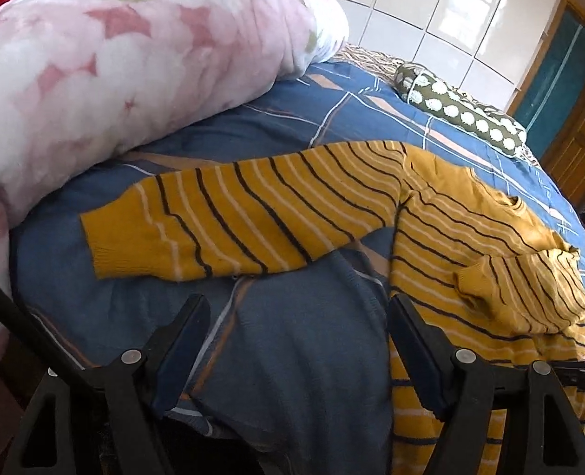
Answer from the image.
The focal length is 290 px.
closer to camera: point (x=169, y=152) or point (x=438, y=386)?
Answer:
point (x=438, y=386)
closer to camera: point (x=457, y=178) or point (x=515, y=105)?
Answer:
point (x=457, y=178)
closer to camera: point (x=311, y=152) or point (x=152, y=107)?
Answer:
point (x=152, y=107)
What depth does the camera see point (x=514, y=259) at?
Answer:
~29.4 centimeters
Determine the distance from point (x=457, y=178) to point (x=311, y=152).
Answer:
~27.7 centimeters
